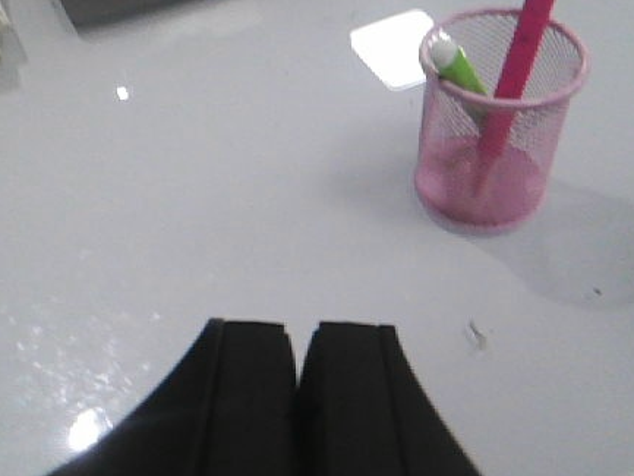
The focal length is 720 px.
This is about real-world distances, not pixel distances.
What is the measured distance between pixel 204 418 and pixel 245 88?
47.2 centimetres

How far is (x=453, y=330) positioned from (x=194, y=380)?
310 mm

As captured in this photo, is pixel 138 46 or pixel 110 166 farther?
pixel 138 46

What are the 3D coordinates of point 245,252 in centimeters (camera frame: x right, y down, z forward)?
(-4.3, 0.9, 43.4)

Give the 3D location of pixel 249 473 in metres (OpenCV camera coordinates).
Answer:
(-0.007, 0.026, 0.081)

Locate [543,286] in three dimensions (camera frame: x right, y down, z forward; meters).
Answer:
(0.128, 0.027, 0.411)

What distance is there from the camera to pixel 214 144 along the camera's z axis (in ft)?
1.64

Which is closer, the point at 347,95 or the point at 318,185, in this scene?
the point at 318,185

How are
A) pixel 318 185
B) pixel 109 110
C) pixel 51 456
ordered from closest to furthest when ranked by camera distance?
1. pixel 51 456
2. pixel 318 185
3. pixel 109 110

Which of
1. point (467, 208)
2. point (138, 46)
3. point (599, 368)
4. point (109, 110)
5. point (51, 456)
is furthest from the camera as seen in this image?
point (138, 46)

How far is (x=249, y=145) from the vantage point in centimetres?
49.6

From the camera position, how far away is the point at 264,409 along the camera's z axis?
0.304ft

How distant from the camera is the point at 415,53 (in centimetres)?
56.2

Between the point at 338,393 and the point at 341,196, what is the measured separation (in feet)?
1.21

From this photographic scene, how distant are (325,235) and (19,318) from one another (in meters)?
0.18

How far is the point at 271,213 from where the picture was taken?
17.89 inches

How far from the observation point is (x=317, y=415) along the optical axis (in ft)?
0.30

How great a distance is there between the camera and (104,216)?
0.46 meters

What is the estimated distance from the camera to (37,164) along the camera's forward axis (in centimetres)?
49.1

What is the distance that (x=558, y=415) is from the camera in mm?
360

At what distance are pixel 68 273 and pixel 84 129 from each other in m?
0.13

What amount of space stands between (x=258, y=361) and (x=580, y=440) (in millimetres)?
291

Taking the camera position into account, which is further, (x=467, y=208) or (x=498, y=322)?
(x=467, y=208)
